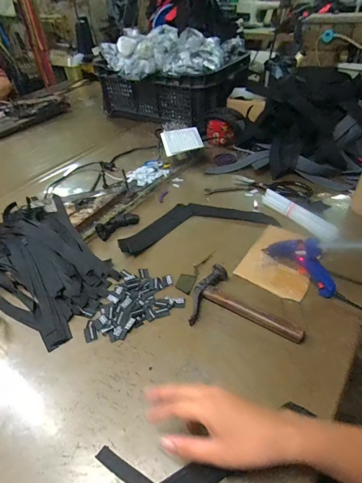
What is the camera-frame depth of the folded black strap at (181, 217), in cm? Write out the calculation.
Edge pixels: (119, 247), (269, 215)
Physical size across the view ≈ 35.1 cm
Apparent size = sqrt((269 - 119)^2 + (247 - 215)^2) = 153 px
Focal length ≈ 300 px
Depth = focal length * physical size / apparent size = 300 * 35.1 / 153 = 68.8 cm
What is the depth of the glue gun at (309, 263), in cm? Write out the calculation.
Edge pixels: (269, 244), (335, 295)
Physical size across the view ≈ 14.7 cm
Apparent size = sqrt((335 - 269)^2 + (295 - 244)^2) = 83 px
Depth = focal length * physical size / apparent size = 300 * 14.7 / 83 = 53.1 cm
